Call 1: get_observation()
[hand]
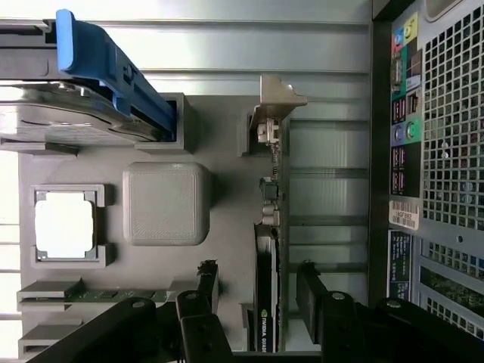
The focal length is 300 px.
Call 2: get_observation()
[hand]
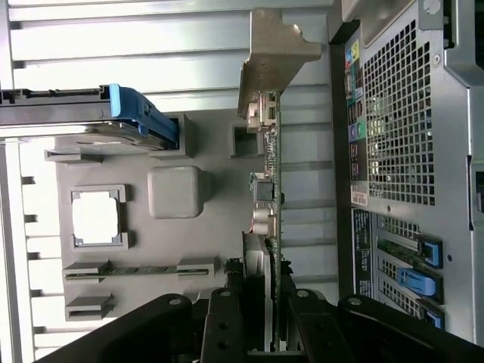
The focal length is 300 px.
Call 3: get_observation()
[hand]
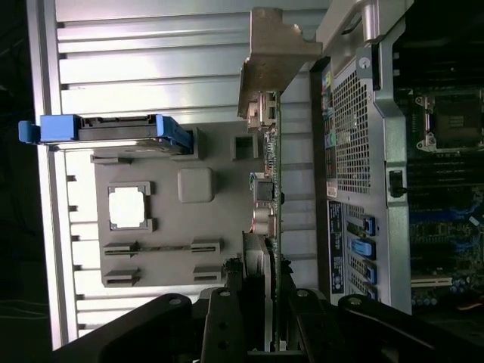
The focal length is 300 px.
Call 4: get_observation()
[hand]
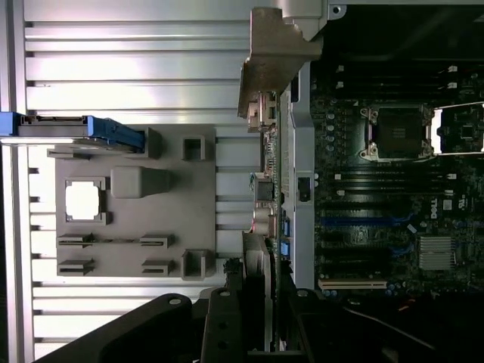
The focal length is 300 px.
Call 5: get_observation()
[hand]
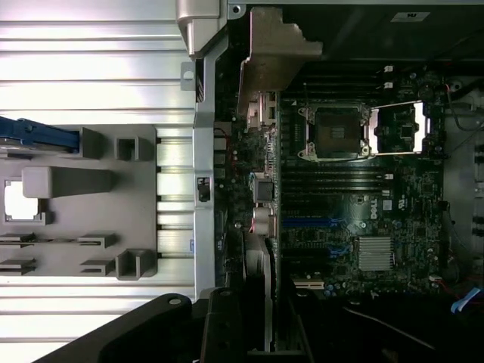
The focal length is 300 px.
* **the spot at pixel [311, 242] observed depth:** 39.3 cm
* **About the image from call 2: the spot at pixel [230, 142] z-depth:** 26.4 cm
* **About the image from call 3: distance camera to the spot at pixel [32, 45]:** 38.8 cm
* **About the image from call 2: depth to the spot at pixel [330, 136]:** 30.4 cm
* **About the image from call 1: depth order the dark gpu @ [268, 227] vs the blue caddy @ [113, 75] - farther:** the dark gpu
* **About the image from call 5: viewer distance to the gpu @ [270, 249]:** 14.2 cm
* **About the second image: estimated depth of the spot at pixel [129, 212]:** 30.2 cm
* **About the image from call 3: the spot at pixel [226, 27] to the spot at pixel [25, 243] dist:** 135.8 cm
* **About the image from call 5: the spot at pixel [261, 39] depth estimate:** 10.4 cm
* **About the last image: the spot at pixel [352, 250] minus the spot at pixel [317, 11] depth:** 13.9 cm
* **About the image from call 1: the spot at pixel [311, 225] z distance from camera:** 24.7 cm
